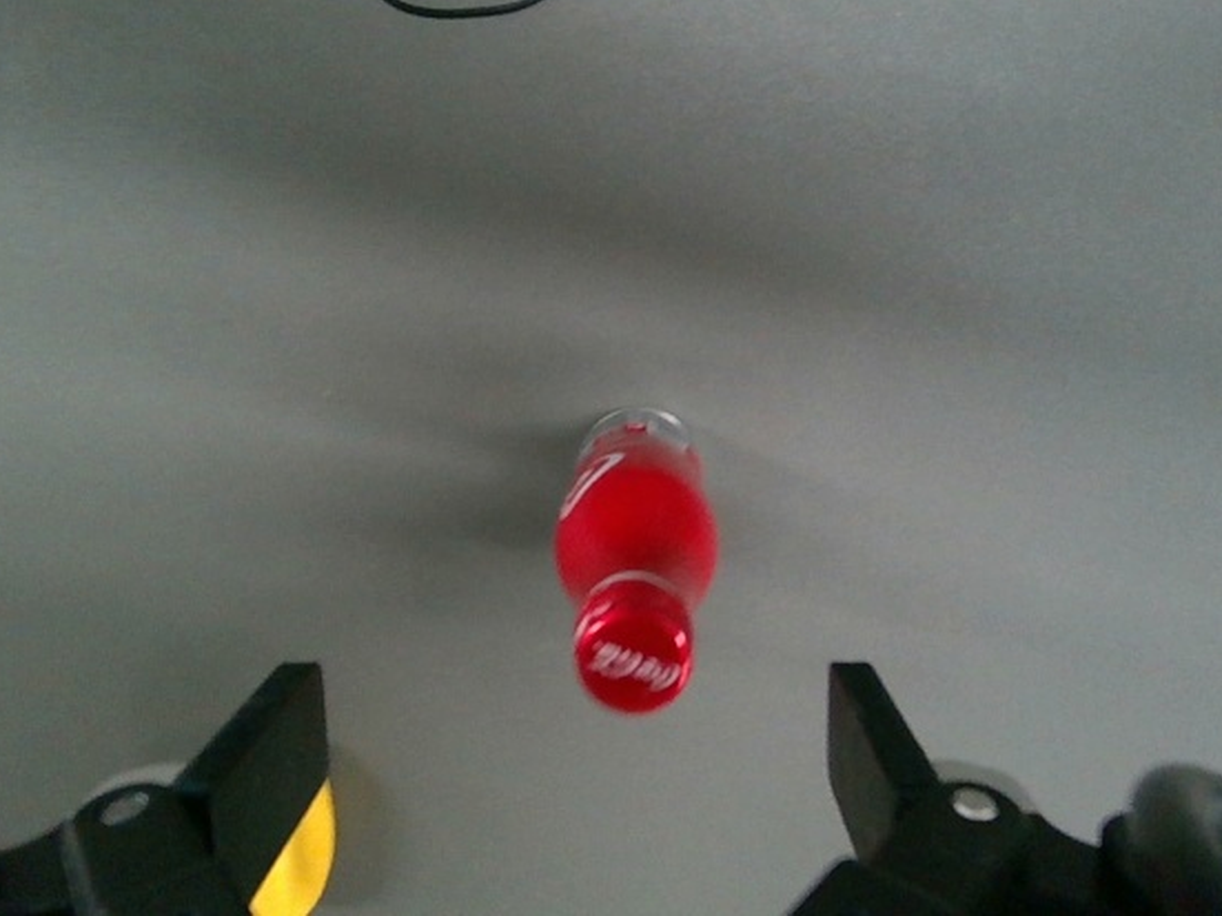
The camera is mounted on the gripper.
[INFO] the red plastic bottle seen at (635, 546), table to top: 18.2 centimeters
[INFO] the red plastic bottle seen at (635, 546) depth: 23.1 centimeters
